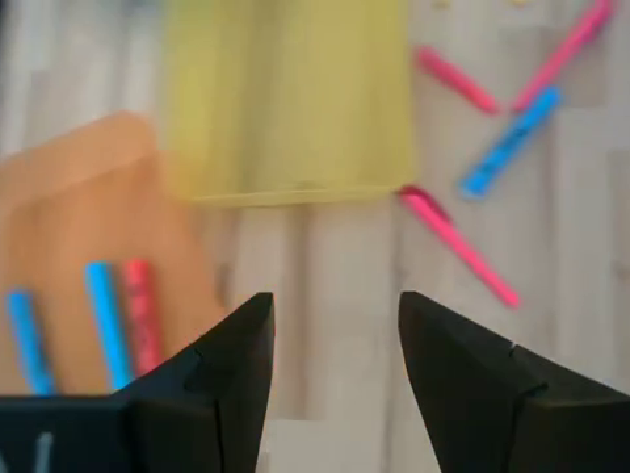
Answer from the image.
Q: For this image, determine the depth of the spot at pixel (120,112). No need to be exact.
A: Roughly 38 centimetres from the viewpoint.
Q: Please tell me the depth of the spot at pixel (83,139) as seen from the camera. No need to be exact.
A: Approximately 36 centimetres.
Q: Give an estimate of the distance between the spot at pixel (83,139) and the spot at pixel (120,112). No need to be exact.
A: It comes to 5 centimetres.
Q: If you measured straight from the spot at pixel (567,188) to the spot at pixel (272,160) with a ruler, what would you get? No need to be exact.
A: I get 26 centimetres.
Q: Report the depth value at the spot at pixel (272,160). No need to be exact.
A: The spot at pixel (272,160) sits about 38 centimetres away.
